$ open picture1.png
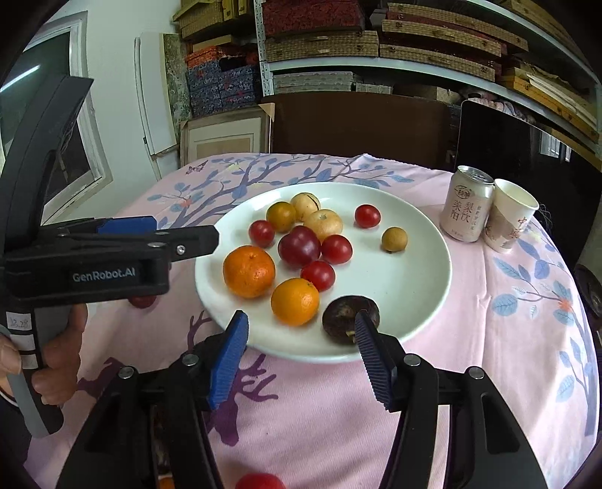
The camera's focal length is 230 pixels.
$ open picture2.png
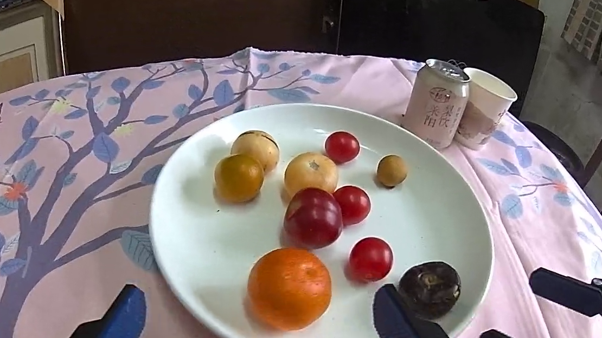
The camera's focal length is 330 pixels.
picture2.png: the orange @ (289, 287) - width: 46mm
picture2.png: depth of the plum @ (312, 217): 208mm
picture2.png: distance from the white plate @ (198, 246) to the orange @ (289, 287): 81mm
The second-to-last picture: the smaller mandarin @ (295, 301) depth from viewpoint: 166mm
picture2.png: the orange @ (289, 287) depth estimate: 166mm
